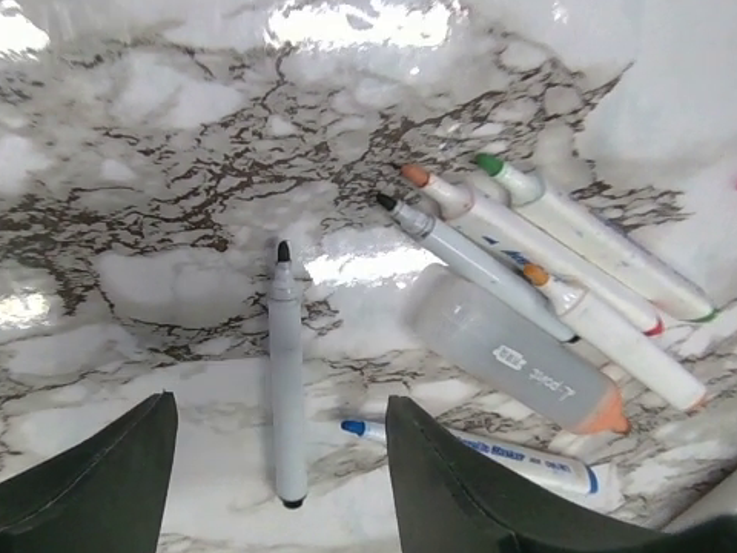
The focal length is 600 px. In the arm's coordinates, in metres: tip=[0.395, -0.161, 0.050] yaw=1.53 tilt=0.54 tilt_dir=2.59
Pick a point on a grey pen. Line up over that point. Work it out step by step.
Grey pen: at (287, 340)
Where the gripper would land: (255, 356)
Error right in the image: about 0.010 m
Error up in the image: about 0.004 m
Image right, in the arm's axes = (cos(yaw), sin(yaw)) = (cos(1.53), sin(1.53)) = (0.041, 0.999)
Image up, in the arm's axes = (-sin(yaw), cos(yaw)) = (-0.999, 0.041)
Move = error right * image right + error up * image up = 0.010 * (0.041, 0.999) + 0.004 * (-0.999, 0.041) = (-0.004, 0.010) m
Goal = tip + move = (0.395, -0.161) + (-0.004, 0.010) = (0.391, -0.151) m
Length of the move = sqrt((-0.004)^2 + 0.010^2) = 0.011 m
Lined up to begin with (within 0.02 m)? 0.011 < 0.02, so yes
